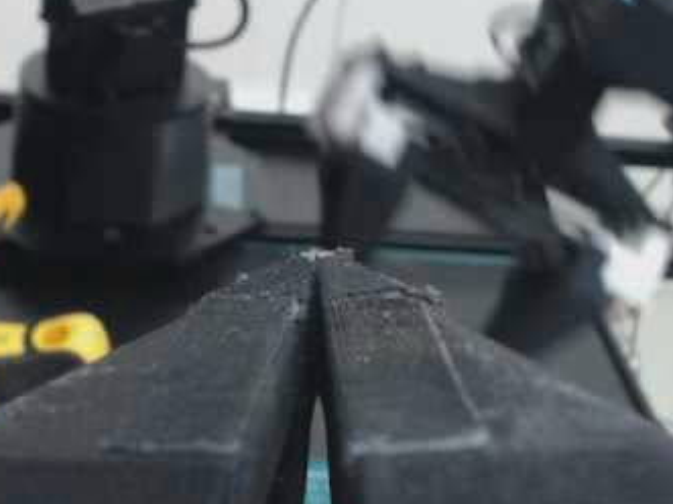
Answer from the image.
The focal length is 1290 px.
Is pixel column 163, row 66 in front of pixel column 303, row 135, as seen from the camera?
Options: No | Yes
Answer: Yes
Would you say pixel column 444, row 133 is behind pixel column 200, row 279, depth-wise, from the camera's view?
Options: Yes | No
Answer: No
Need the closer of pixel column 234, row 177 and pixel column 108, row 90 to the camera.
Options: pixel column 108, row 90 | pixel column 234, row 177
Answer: pixel column 108, row 90
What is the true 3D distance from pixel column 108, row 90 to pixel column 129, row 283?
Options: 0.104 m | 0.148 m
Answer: 0.104 m
